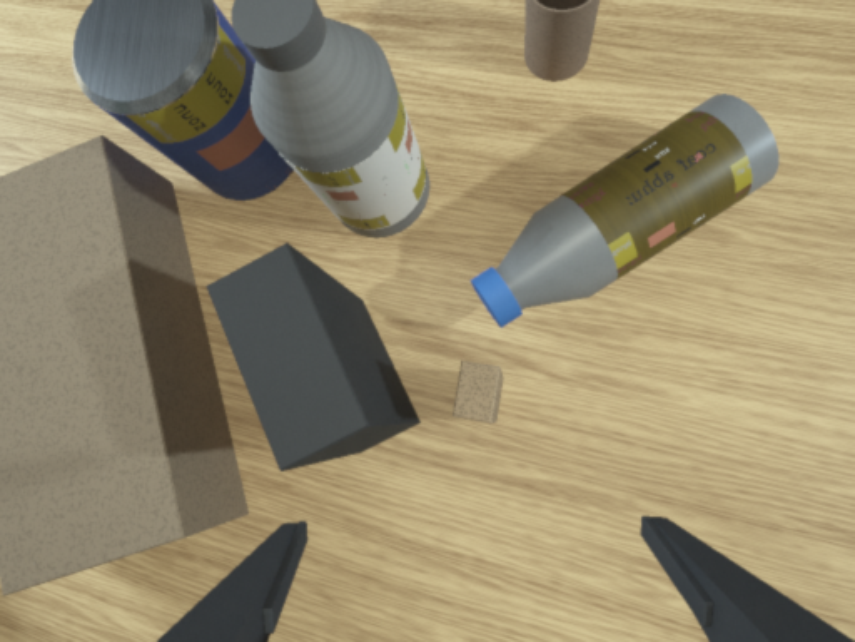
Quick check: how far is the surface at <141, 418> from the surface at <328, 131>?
around 17 centimetres

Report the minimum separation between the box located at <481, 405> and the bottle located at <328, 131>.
around 10 centimetres

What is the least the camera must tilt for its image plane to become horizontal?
around 13°

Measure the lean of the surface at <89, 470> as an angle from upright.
around 90°

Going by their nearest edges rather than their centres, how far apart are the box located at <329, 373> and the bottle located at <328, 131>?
around 4 centimetres

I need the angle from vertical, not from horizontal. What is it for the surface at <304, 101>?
around 31°

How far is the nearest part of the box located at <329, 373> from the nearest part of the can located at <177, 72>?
around 9 centimetres

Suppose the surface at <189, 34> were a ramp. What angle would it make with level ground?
around 0°

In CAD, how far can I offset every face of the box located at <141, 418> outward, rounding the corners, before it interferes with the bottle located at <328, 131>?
around 10 centimetres

